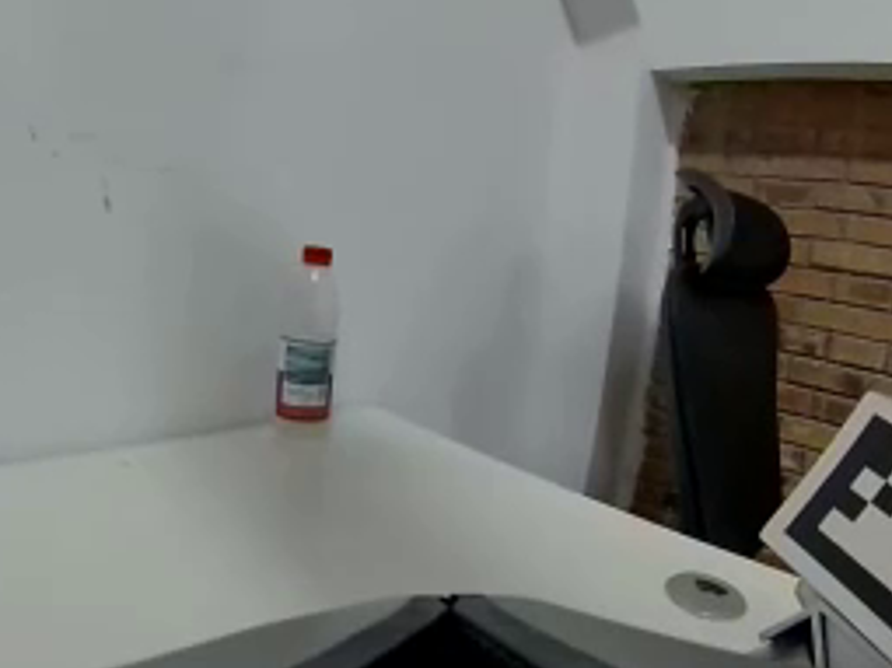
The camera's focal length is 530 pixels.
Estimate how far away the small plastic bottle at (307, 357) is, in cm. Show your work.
Physical size ≈ 19.7 cm
Endpoints: (303, 422), (314, 248)
Size in pixels = √((314 - 303)² + (422 - 248)²) = 174 px
Depth = focal length × physical size / size in pixels = 530 × 19.7 / 174 = 60.0 cm
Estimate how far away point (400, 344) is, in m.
0.83
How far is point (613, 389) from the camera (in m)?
1.13
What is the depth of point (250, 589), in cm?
35.2
